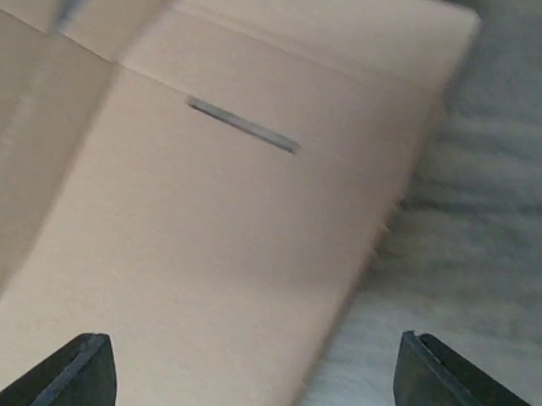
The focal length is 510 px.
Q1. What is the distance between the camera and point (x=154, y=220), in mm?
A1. Maybe 199 mm.

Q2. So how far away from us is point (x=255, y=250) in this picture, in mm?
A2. Roughly 186 mm from the viewpoint.

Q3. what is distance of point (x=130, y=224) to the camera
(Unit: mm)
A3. It's about 202 mm away.

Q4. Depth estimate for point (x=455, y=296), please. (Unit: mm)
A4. Roughly 166 mm from the viewpoint.

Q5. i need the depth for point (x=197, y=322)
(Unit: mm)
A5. Close to 189 mm.

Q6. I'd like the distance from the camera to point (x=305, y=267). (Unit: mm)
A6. Depth: 181 mm.

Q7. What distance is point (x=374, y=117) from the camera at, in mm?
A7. Approximately 181 mm.

